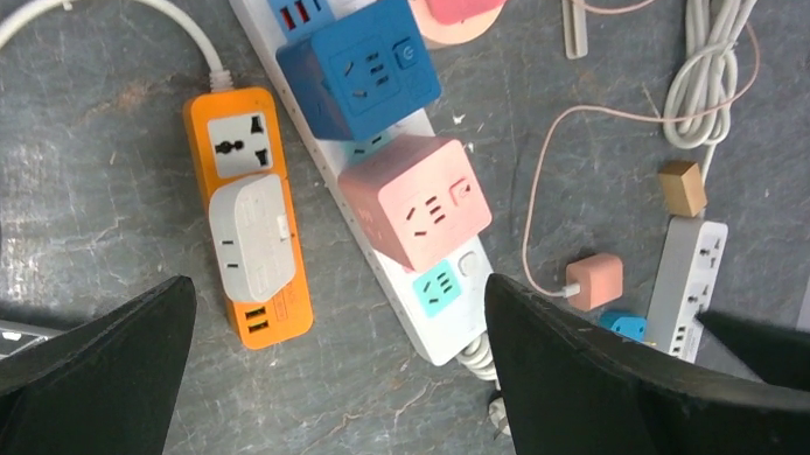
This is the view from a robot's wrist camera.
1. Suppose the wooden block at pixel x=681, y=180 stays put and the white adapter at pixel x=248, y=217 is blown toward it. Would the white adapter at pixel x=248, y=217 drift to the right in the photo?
Yes.
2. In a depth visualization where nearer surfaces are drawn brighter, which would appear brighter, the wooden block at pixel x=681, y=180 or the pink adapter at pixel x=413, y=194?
The pink adapter.
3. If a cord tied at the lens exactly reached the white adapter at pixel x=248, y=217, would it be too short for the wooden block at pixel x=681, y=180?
Yes.
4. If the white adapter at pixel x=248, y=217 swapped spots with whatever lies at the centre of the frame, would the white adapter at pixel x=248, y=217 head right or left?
Right.
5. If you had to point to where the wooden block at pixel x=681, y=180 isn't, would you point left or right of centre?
Left.
